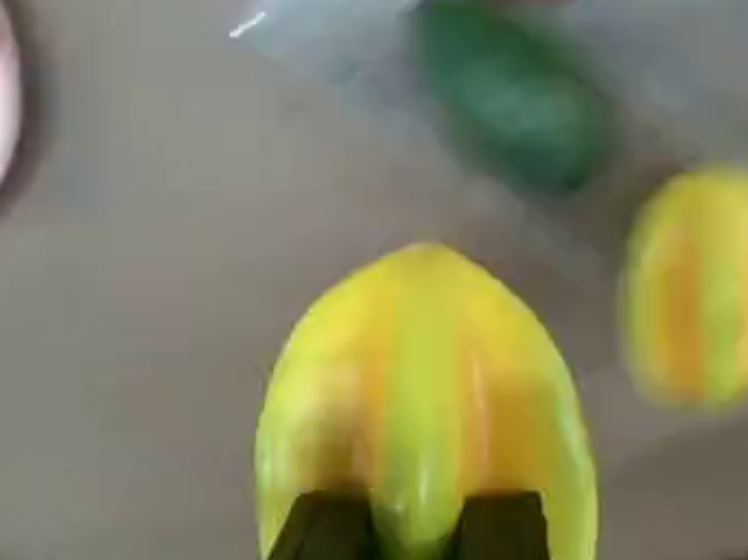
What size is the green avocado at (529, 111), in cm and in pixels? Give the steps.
True size ≈ 9.4 cm
Opposite edges: (419, 2), (591, 173)
Size in the image = √((591 − 419)² + (173 − 2)²) = 243 px
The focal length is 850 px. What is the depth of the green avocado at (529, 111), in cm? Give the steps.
Distance = focal length × true size ÷ size in the image = 850 × 9.4 ÷ 243 = 32.9 cm
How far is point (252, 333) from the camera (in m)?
0.450
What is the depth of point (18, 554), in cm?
51.0
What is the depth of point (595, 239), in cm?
42.3
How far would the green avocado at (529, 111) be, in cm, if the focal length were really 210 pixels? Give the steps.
Distance = focal length × true size ÷ size in the image = 210 × 9.4 ÷ 243 = 8.1 cm
